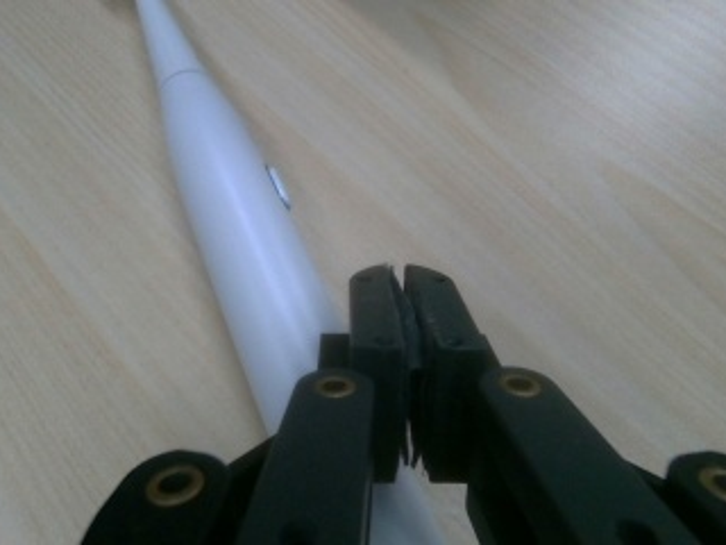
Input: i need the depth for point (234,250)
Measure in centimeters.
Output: About 12.5 centimeters
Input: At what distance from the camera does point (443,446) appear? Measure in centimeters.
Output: About 7.6 centimeters
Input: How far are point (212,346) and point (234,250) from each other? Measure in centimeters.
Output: About 2.6 centimeters
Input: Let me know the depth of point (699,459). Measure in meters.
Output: About 0.059 meters
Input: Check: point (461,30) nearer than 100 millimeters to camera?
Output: No
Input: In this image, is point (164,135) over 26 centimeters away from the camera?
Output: No
